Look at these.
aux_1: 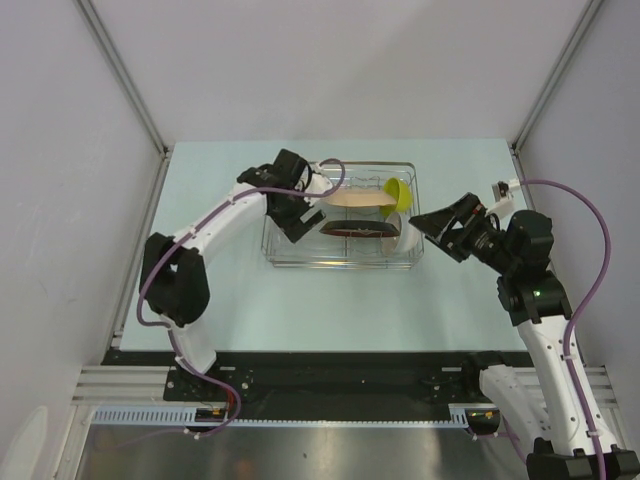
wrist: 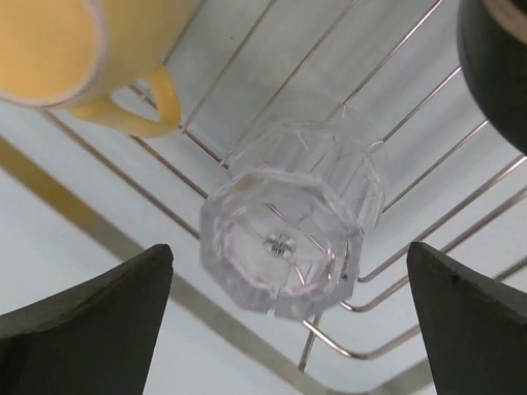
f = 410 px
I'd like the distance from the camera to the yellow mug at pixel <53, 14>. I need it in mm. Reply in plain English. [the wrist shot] 118 mm from the camera.
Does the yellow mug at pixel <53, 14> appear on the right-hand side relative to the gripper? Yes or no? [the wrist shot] No.
